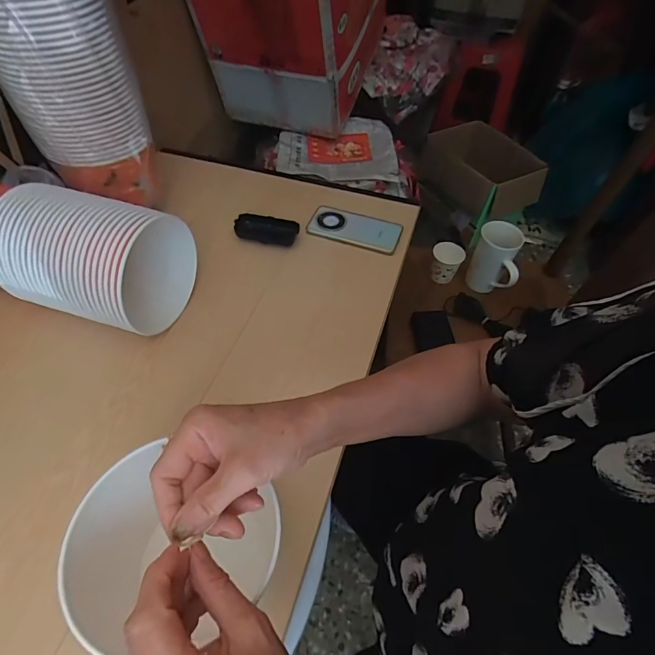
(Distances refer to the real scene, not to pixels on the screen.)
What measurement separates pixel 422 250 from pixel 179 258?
60.6 centimetres

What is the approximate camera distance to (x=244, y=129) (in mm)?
1260

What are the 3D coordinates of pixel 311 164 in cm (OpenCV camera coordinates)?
(-4.6, -47.1, 118.6)

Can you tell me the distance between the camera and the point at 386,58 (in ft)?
4.591

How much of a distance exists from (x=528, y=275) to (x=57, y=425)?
101.3 centimetres

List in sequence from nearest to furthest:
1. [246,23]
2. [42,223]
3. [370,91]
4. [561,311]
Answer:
[561,311], [42,223], [246,23], [370,91]

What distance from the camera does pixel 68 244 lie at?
499mm

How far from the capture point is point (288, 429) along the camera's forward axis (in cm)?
29.5

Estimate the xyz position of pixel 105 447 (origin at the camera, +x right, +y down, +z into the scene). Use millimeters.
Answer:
(-268, 145, 497)

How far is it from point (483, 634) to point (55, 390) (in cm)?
52.6

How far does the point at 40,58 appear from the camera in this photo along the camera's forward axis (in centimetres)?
50.0

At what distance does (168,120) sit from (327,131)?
0.443 m

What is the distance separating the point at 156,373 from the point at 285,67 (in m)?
0.867

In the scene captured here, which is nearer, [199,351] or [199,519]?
[199,519]

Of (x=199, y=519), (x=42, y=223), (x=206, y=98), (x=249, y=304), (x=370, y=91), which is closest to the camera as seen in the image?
(x=199, y=519)

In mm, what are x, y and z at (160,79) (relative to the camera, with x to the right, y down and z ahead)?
(-411, -610, 1014)

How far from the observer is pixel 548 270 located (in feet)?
3.332

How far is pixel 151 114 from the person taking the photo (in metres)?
1.094

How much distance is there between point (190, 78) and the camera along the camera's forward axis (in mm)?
1063

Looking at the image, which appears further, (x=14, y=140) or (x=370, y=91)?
(x=370, y=91)

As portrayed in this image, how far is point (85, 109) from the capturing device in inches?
22.32

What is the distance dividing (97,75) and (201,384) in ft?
1.430

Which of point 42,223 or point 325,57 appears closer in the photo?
point 42,223
